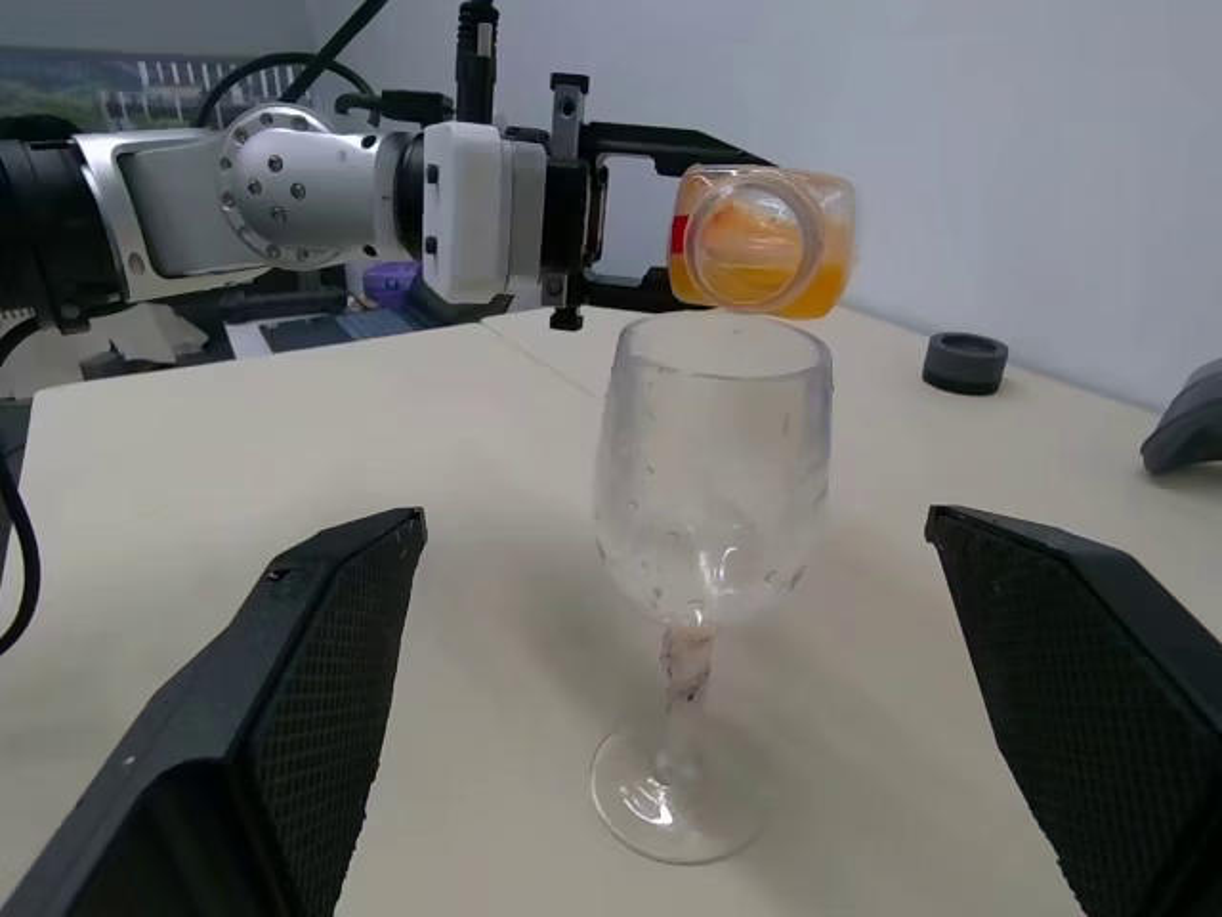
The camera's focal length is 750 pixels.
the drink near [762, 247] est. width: 5.6 cm
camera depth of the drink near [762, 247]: 21.9 cm
